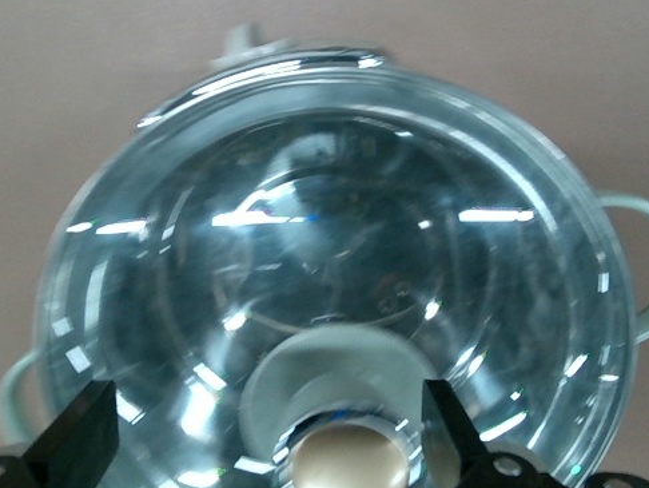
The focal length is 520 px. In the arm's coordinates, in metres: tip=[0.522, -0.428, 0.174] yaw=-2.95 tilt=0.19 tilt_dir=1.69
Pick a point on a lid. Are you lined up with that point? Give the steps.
Lid: at (330, 230)
Spot straight below the gripper: (275, 354)
Offset right in the picture: about 0.023 m
Offset up in the picture: about 0.019 m
Picture right, in the arm's axes = (cos(yaw), sin(yaw)) = (cos(-2.95), sin(-2.95)) = (-0.982, -0.190)
Picture up, in the arm's axes = (-sin(yaw), cos(yaw)) = (0.190, -0.982)
Move = offset right * picture right + offset up * picture up = 0.023 * (-0.982, -0.190) + 0.019 * (0.190, -0.982) = (-0.019, -0.023) m
Target = tip + move = (0.522, -0.428) + (-0.019, -0.023) = (0.503, -0.451) m
Distance to move = sqrt((-0.019)^2 + (-0.023)^2) = 0.030 m
Lined up (within 0.02 m)? 0.030 >= 0.02, so no
